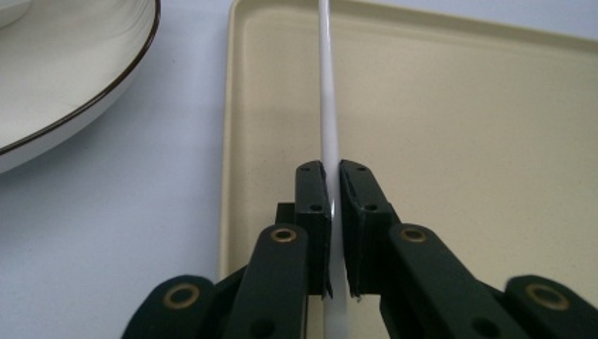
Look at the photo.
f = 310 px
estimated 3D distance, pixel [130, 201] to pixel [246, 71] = 0.085 meters
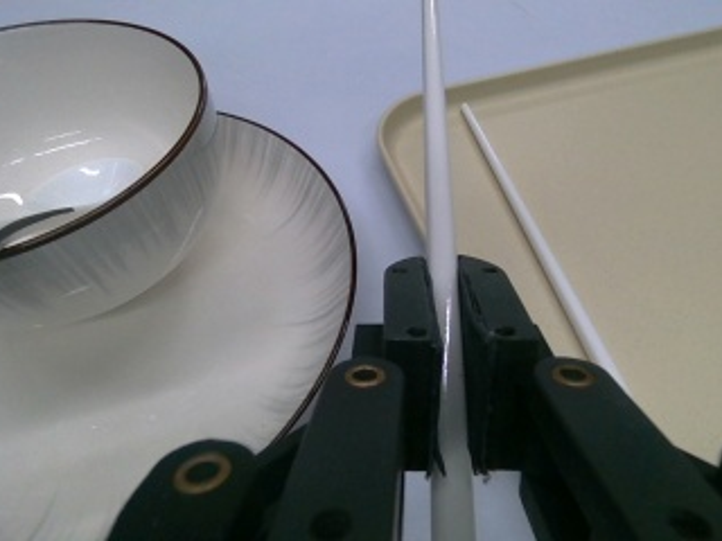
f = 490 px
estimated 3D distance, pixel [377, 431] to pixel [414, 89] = 0.241 meters
